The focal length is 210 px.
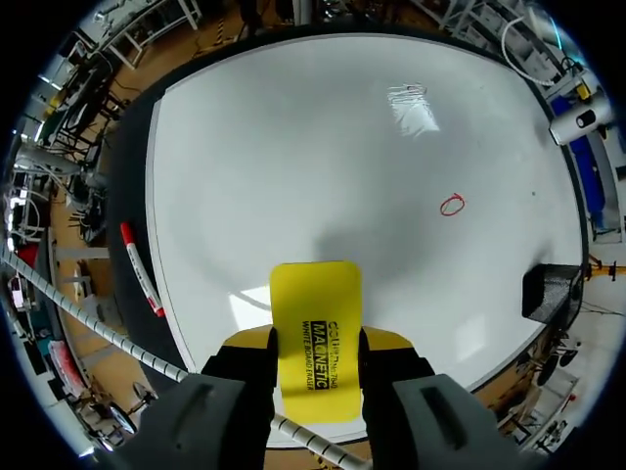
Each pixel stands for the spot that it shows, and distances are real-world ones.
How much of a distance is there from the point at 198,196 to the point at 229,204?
43 mm

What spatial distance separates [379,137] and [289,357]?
216 millimetres

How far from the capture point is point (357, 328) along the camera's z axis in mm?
106

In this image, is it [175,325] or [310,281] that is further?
[175,325]

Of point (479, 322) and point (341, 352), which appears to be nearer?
point (341, 352)

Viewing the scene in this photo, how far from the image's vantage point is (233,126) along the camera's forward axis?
0.199 m

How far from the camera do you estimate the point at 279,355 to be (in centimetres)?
10.4

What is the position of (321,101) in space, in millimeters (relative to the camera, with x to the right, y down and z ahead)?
(4, -159, 199)

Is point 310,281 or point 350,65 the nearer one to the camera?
point 310,281

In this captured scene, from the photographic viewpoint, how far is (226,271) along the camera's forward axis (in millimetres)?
191

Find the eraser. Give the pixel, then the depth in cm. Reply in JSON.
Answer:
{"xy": [315, 317], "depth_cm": 10.8}

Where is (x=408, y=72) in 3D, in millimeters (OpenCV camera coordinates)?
(128, -237, 200)

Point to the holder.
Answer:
(548, 290)

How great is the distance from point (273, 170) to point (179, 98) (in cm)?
22.3

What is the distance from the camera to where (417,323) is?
18.5cm

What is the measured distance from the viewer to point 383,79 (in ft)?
0.654

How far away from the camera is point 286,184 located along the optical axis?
19.4 cm

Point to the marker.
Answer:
(140, 277)

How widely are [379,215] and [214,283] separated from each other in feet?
0.586

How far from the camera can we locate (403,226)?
0.190 meters
